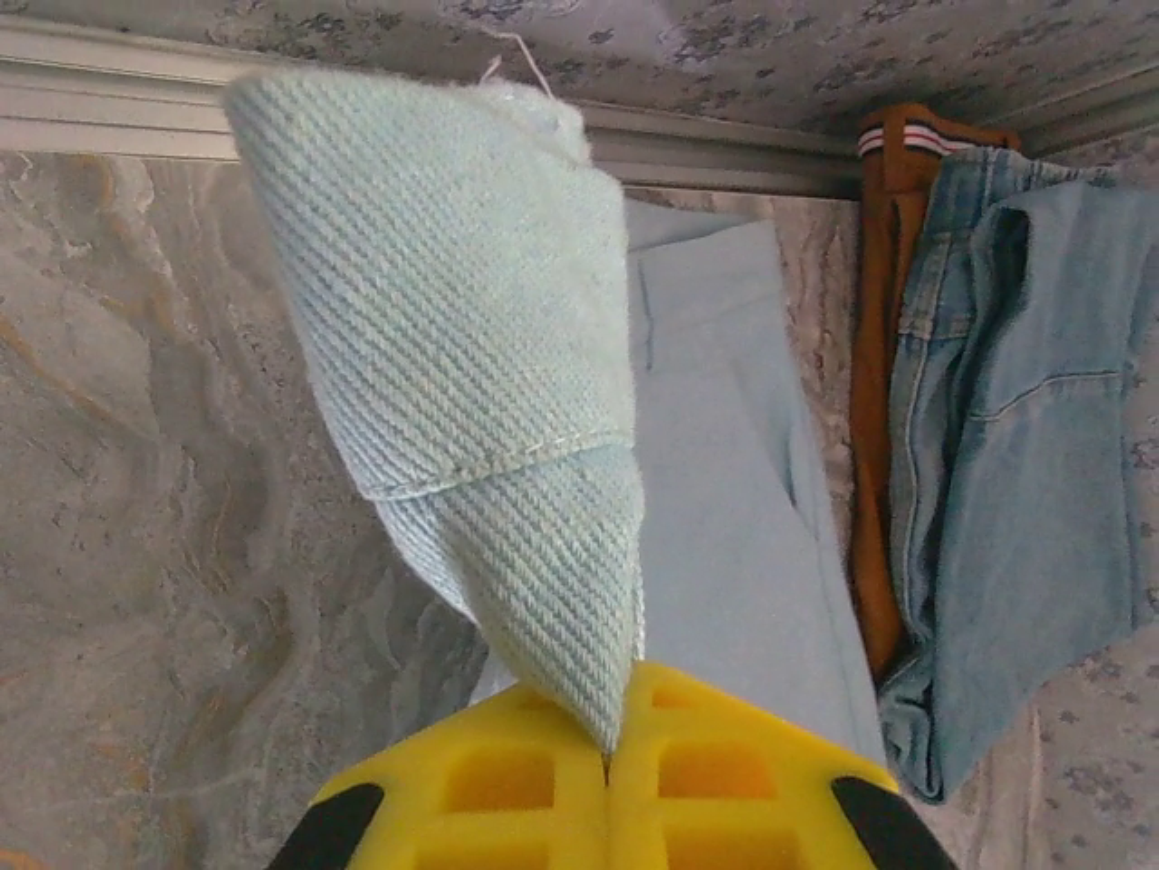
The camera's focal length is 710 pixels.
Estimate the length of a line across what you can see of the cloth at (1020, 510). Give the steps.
Physical size ≈ 35.0 cm
Endpoints: (1013, 716), (1033, 161)
Size in pixels = √((1033 - 1013)² + (716 - 161)²) = 555 px
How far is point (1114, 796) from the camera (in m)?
0.594
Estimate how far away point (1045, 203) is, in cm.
37.6
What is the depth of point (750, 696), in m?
0.375
